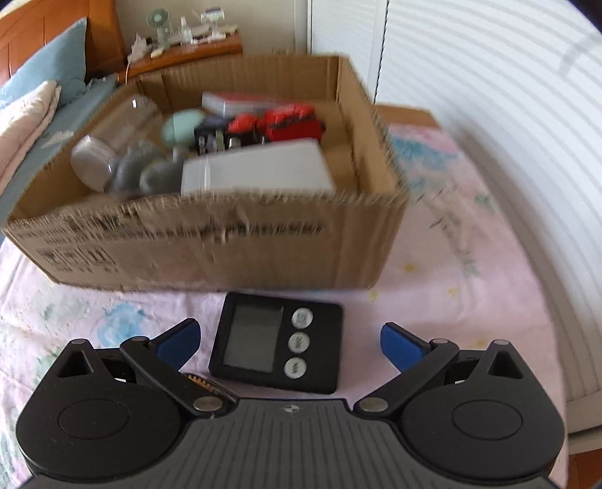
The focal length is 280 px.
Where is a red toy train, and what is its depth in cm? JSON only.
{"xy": [290, 120], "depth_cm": 19.5}
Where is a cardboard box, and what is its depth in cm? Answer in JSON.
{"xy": [211, 245], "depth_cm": 12.6}
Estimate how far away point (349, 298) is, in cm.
16.3
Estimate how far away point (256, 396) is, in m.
0.133
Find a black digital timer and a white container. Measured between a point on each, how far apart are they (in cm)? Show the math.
Black digital timer: pixel (277, 348), depth ≈ 14.2 cm
White container: pixel (256, 169), depth ≈ 14.7 cm
Difference across the image ≈ 9.6 cm
Depth difference = 14.7 - 14.2 = 0.5 cm
Straight-line distance = sqrt(difference across the image^2 + depth difference^2) = sqrt(9.6^2 + 0.5^2) = 9.6 cm
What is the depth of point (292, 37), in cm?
105.4
